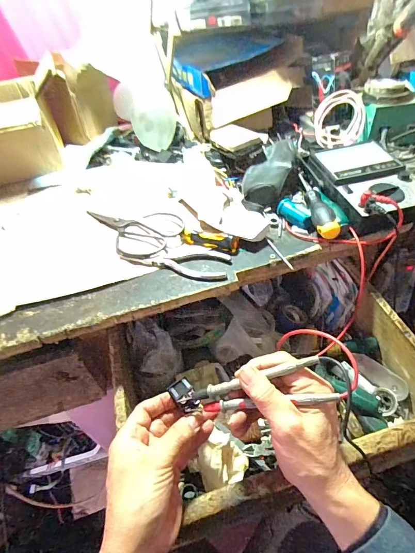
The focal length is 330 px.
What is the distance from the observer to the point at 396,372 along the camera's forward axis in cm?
46.5

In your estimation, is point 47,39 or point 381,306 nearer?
point 381,306

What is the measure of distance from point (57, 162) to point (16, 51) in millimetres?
274

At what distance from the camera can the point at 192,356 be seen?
525 mm

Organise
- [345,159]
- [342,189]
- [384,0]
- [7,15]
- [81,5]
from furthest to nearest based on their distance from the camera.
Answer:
1. [81,5]
2. [7,15]
3. [384,0]
4. [345,159]
5. [342,189]

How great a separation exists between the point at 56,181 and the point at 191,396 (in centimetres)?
53.5

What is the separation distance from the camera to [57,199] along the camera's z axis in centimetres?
60.8

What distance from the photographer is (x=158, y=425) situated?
358mm

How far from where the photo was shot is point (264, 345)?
1.680 feet

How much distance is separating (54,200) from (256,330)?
0.44 m

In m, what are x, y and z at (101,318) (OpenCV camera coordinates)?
(-0.126, 0.050, 0.391)

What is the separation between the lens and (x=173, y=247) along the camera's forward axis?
0.47m

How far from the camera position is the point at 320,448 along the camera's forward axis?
278mm

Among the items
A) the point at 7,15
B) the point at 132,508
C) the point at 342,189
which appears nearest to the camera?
the point at 132,508

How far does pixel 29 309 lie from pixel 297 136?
56.6cm

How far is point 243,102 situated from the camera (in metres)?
0.63

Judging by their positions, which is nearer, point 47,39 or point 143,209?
point 143,209

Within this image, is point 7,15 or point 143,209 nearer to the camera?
point 143,209

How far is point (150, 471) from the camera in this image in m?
0.29

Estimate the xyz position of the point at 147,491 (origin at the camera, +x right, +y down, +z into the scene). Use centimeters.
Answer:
(-5.1, 18.3, 27.8)

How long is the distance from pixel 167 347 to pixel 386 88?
0.56m

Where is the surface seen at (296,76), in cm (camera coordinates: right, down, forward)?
(17.6, -39.5, 64.4)

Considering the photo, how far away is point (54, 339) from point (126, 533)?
0.22 meters
